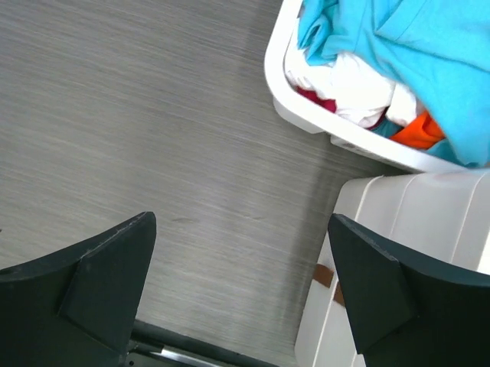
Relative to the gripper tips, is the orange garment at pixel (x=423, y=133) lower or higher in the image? higher
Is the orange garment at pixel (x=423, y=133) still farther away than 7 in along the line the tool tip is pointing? no
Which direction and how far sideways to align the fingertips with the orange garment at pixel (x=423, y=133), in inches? 6.5 in to the right
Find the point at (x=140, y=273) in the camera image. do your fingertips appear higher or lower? higher
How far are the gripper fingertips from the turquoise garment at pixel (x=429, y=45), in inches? approximately 8.6 in
